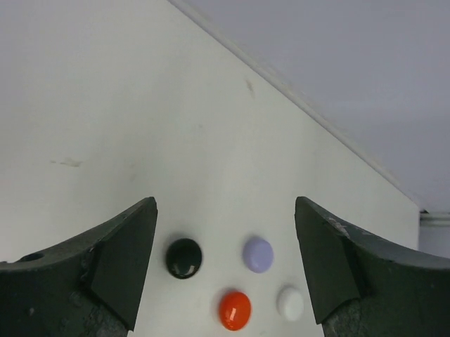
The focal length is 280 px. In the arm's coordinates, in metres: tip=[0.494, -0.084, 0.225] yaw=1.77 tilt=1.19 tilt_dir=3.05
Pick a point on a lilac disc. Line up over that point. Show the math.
Lilac disc: pixel (258, 252)
Where the gripper would land: (122, 216)
Gap right in the image ≈ 0.188 m
Gap up in the image ≈ -0.048 m
Image right, in the arm's axes = (cos(yaw), sin(yaw)) = (cos(1.77), sin(1.77)) = (-0.198, 0.980)
Image up, in the arm's axes = (-sin(yaw), cos(yaw)) = (-0.980, -0.198)
Move = gap right · image right + gap up · image up = 0.188 · (-0.198, 0.980) + (-0.048) · (-0.980, -0.198) = (0.010, 0.194) m
New position = tip + move = (0.494, -0.084) + (0.010, 0.194) = (0.504, 0.110) m
Distance to move = √(0.010² + 0.194²) = 0.194 m
Already lined up (within 0.02 m)? 0.194 ≥ 0.02, so no
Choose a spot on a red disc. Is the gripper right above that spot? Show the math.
Red disc: pixel (235, 308)
Where the gripper would land: (122, 216)
Gap right in the image ≈ 0.147 m
Gap up in the image ≈ -0.117 m
Image right, in the arm's axes = (cos(yaw), sin(yaw)) = (cos(1.77), sin(1.77)) = (-0.198, 0.980)
Image up, in the arm's axes = (-sin(yaw), cos(yaw)) = (-0.980, -0.198)
Move = gap right · image right + gap up · image up = 0.147 · (-0.198, 0.980) + (-0.117) · (-0.980, -0.198) = (0.086, 0.167) m
New position = tip + move = (0.494, -0.084) + (0.086, 0.167) = (0.580, 0.083) m
Distance to move = √(0.086² + 0.167²) = 0.188 m
Lined up (within 0.02 m)? 0.188 ≥ 0.02, so no
